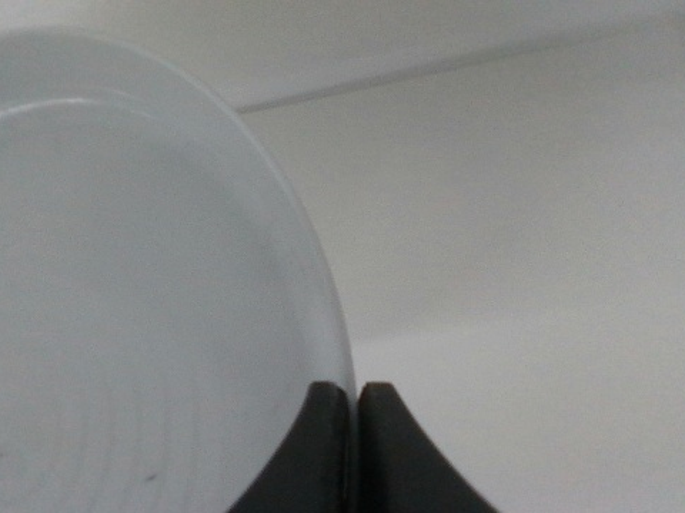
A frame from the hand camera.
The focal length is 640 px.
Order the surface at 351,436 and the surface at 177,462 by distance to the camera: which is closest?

The surface at 351,436

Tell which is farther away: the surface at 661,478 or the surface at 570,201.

The surface at 570,201

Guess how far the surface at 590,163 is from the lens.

26.8 centimeters

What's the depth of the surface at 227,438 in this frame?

14.8 centimeters

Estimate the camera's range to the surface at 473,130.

27.8 centimeters

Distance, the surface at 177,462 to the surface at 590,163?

20.2 centimeters

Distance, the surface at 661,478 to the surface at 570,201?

10.6 centimeters

